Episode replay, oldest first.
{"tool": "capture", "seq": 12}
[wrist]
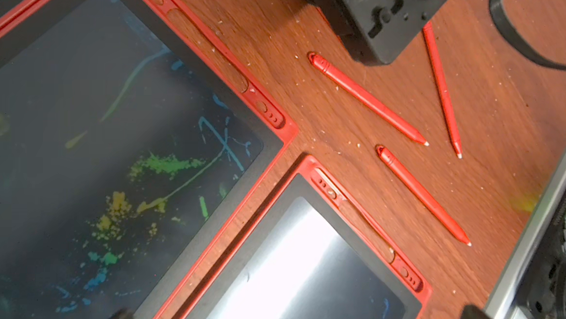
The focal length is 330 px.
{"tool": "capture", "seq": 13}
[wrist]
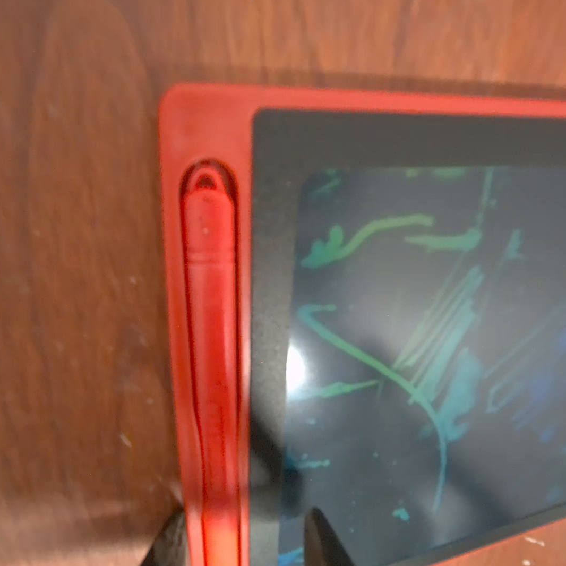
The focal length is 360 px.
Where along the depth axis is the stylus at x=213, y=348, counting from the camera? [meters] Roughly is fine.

The stylus at x=213, y=348 sits about 0.07 metres away.

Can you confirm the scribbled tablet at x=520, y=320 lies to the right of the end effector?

yes

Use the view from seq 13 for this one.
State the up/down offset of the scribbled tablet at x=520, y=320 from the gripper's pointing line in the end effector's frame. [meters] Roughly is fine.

Nudge it 0.04 metres up.

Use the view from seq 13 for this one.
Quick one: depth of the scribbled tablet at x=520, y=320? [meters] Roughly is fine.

It's roughly 0.09 metres from the lens.

